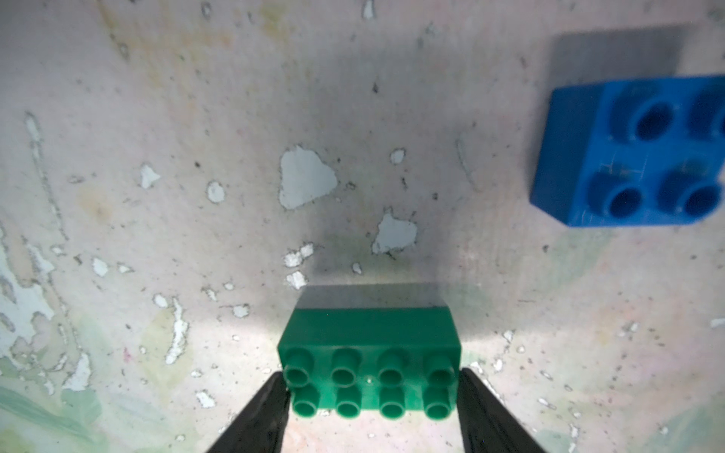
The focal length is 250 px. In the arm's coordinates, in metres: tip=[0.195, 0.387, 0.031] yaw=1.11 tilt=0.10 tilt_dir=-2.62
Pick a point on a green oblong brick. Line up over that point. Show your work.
Green oblong brick: at (368, 344)
Going straight down, the gripper lands at: (367, 379)
Offset right in the image ≈ 0.001 m
Offset up in the image ≈ 0.018 m
Image right, in the arm's axes = (cos(yaw), sin(yaw)) = (cos(1.11), sin(1.11)) = (0.445, 0.896)
Image up, in the arm's axes = (-sin(yaw), cos(yaw)) = (-0.896, 0.445)
Move = offset right × image right + offset up × image up = 0.001 × (0.445, 0.896) + 0.018 × (-0.896, 0.445) = (-0.016, 0.009) m
New position = tip + move = (0.195, 0.387) + (-0.016, 0.009) = (0.179, 0.396) m
Distance to move = √((-0.016)² + 0.009²) = 0.018 m
Lined up before the move (within 0.02 m)? 0.018 < 0.02, so yes
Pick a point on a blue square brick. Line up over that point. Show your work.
Blue square brick: at (635, 153)
Going straight down, the gripper lands at: (367, 379)
Offset right in the image ≈ 0.065 m
Offset up in the image ≈ 0.076 m
Image right, in the arm's axes = (cos(yaw), sin(yaw)) = (cos(1.11), sin(1.11)) = (0.445, 0.896)
Image up, in the arm's axes = (-sin(yaw), cos(yaw)) = (-0.896, 0.445)
Move = offset right × image right + offset up × image up = 0.065 × (0.445, 0.896) + 0.076 × (-0.896, 0.445) = (-0.039, 0.092) m
New position = tip + move = (0.195, 0.387) + (-0.039, 0.092) = (0.156, 0.479) m
Distance to move = √((-0.039)² + 0.092²) = 0.100 m
Lined up before the move (within 0.02 m)? 0.100 ≥ 0.02, so no
